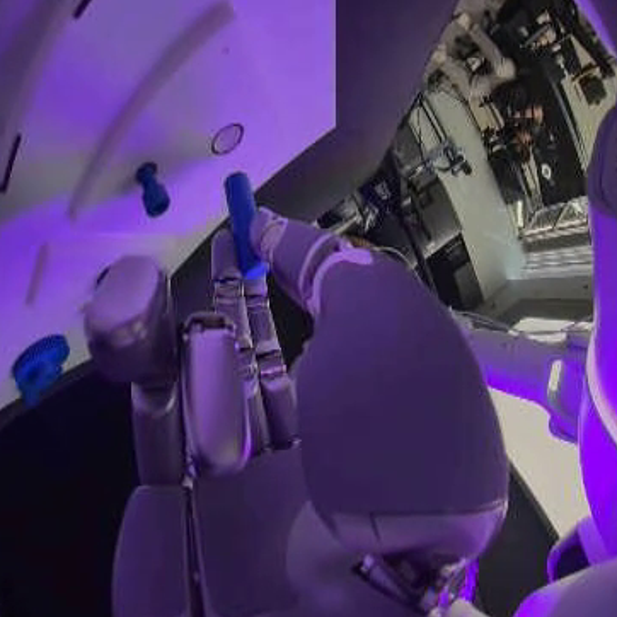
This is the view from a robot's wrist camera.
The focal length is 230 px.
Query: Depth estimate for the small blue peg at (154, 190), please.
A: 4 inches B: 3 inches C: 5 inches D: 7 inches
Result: A: 4 inches
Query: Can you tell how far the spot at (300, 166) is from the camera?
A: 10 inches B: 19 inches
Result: A: 10 inches
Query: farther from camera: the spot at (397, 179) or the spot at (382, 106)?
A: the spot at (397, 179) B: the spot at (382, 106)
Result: A: the spot at (397, 179)
